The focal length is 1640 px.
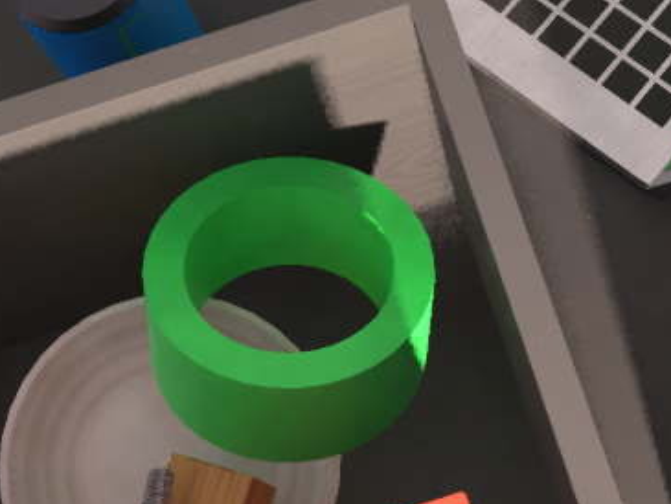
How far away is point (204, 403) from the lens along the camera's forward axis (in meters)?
0.58

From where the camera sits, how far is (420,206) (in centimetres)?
75.2

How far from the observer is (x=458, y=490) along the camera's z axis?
722 mm

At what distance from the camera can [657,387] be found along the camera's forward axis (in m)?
0.72

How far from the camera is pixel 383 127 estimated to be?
65.0 centimetres

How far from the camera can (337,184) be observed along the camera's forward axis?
617 mm
